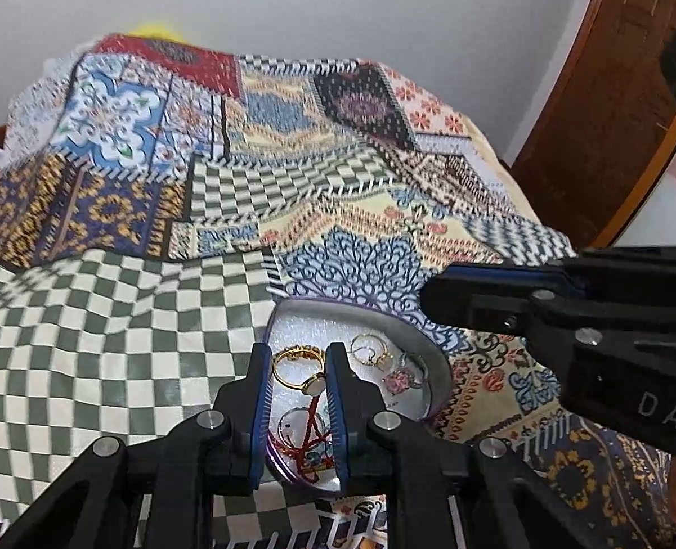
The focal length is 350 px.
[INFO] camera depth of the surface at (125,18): 0.740m
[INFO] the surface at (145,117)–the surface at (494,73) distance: 1.801m
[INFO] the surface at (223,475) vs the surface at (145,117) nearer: the surface at (223,475)
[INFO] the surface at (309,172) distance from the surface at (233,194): 0.085m
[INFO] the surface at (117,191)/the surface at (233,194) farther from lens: the surface at (233,194)
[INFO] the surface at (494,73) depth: 1.472m
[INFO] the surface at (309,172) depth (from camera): 0.355m
